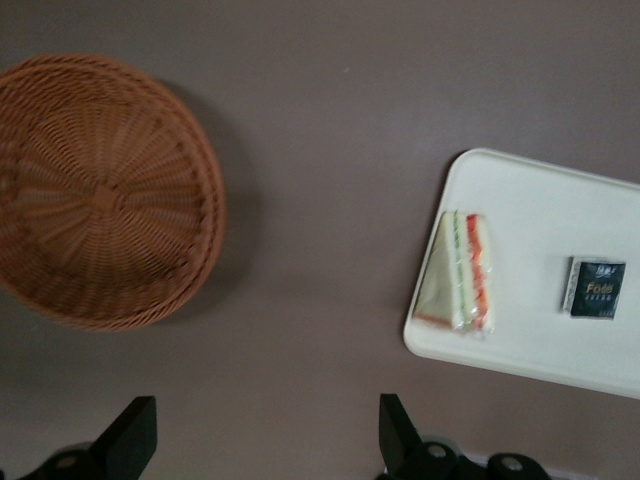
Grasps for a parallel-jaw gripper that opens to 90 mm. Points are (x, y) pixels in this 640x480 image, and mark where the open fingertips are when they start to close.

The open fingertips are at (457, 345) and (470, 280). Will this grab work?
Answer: No

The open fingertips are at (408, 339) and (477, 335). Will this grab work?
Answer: No

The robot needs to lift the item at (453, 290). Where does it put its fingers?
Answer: [[431, 293], [496, 297]]

